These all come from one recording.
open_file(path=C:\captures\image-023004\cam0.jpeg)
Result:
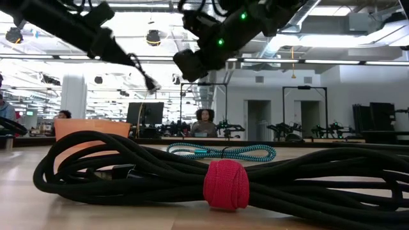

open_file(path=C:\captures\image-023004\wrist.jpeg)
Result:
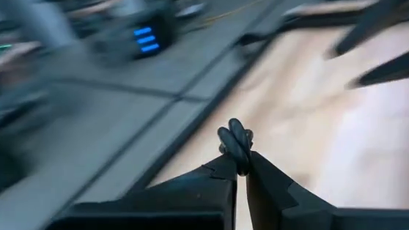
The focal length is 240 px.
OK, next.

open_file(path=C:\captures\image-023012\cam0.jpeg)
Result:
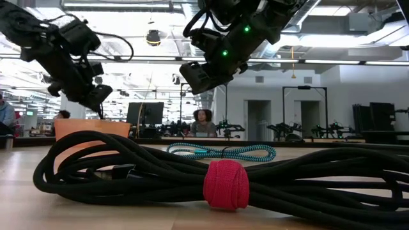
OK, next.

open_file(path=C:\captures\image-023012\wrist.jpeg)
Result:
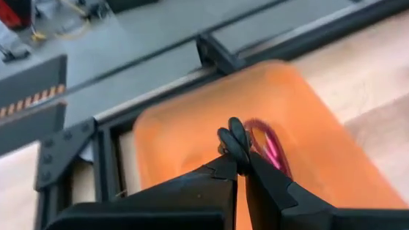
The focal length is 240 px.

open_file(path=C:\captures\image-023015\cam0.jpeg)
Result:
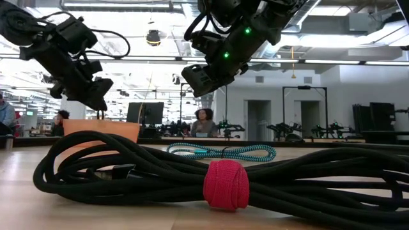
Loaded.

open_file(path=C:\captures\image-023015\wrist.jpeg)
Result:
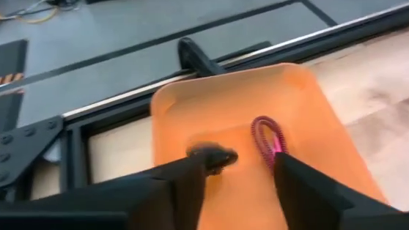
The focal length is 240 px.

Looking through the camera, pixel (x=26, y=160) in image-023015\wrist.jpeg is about 0.23 metres away.
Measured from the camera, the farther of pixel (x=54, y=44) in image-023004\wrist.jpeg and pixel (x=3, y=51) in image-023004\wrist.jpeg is pixel (x=54, y=44) in image-023004\wrist.jpeg.
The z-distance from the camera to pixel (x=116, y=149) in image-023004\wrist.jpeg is 2.04 metres.
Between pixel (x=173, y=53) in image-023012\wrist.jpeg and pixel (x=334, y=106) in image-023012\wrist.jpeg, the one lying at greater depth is pixel (x=173, y=53) in image-023012\wrist.jpeg.
